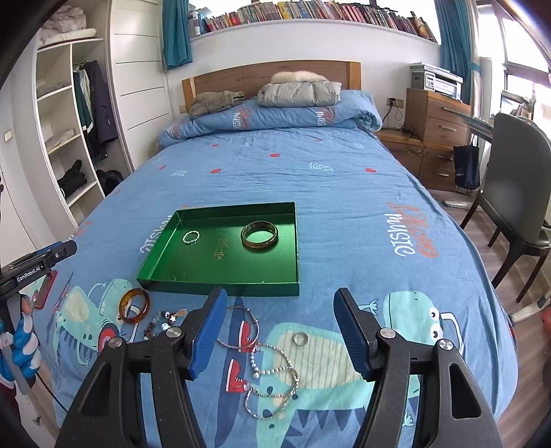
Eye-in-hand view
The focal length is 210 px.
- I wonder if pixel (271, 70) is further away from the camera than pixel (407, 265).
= yes
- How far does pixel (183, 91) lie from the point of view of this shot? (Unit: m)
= 1.51
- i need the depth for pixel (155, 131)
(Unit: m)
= 1.52
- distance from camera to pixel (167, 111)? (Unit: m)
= 1.62
